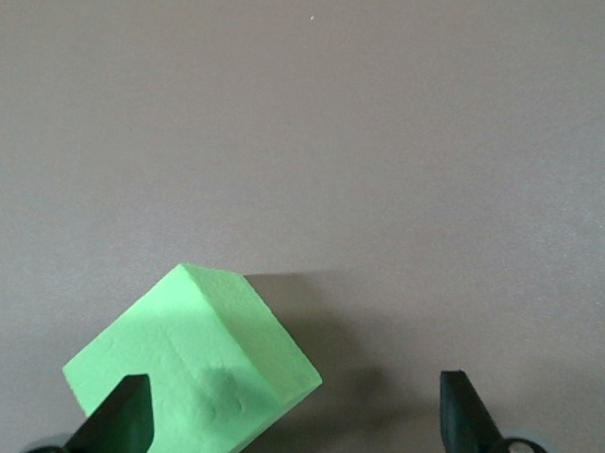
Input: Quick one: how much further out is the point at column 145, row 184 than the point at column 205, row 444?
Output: 9.1cm
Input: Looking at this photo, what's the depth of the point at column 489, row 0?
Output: 20.9cm
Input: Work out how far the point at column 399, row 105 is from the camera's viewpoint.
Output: 21.7cm
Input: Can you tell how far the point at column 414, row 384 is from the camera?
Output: 20.2cm
